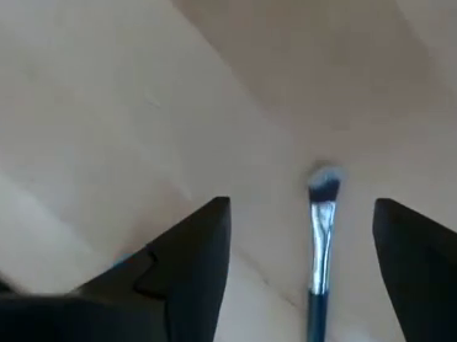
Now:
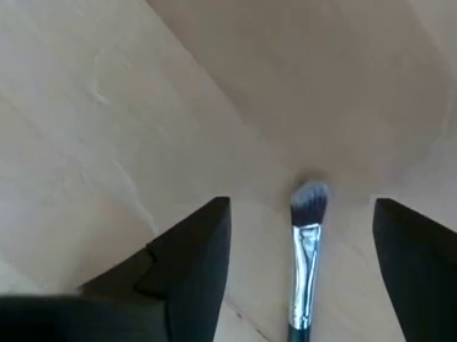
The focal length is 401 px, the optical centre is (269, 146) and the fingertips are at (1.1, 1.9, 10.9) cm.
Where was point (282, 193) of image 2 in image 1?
[300, 175]
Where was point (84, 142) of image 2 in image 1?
[137, 133]
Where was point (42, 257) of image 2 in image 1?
[103, 229]
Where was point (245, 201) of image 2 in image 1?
[269, 181]
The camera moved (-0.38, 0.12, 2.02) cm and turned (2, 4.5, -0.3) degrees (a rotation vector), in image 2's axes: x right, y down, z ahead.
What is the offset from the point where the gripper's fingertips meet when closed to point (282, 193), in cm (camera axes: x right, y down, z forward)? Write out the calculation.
Same point in image 1: (300, 175)
Lens distortion: small
Corrected for the turn = (300, 175) rotated by (-2, -4.5, 0.3) degrees = (268, 189)
Disparity in x = 268 - 282 = -14 px
Pixels from centre = 268 - 269 = -1 px
Depth = (focal length * move right - pixels from centre * move ahead) / disparity = (401 * (-0.38) - (-1) * 2.02) / (-14) = (-152.38 - (-2.02)) / (-14) = -150.36 / (-14) = 10.7 cm
Right of the camera = (x - centre x) * depth / focal length = (282 - 269) * 10.7 / 401 = 0.3 cm
Down from the camera = (y - centre y) * depth / focal length = (193 - 146) * 10.7 / 401 = 1.3 cm
From the fingertips = (right, down, depth) - fingertips = (0.3, 1.3, 10.7) - (1.1, 1.9, 10.9) = (-0.8, -0.6, -0.2) cm
If I closed now, would that point be between the fingertips? yes
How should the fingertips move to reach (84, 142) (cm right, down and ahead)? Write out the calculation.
Same point in image 1: (137, 133)
Lens distortion: small, but the point shifts too little to triangulate reliably
Depth: about 10.8 cm
Right of the camera = (x - centre x) * depth / focal length = (84 - 269) * 10.8 / 401 = -5.0 cm
Down from the camera = (y - centre y) * depth / focal length = (142 - 146) * 10.8 / 401 = -0.1 cm
From the fingertips = (right, down, depth) - fingertips = (-5.0, -0.1, 10.8) - (1.1, 1.9, 10.9) = (-6.1, -2.0, -0.1) cm
If I closed now, would that point be between the fingertips? no
